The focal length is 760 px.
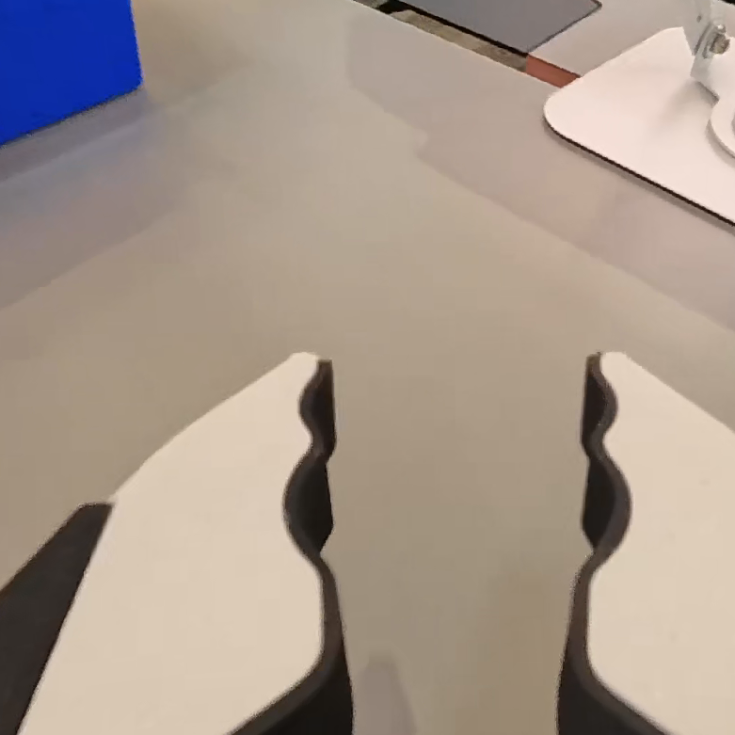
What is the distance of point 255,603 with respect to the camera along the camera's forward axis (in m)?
0.08

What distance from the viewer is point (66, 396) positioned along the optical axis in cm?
28.2

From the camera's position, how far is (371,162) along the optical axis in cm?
37.9

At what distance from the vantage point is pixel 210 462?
0.10 m

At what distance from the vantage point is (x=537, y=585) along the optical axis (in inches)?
8.82

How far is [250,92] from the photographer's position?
421 millimetres

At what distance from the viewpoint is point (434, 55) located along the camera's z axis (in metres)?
0.45
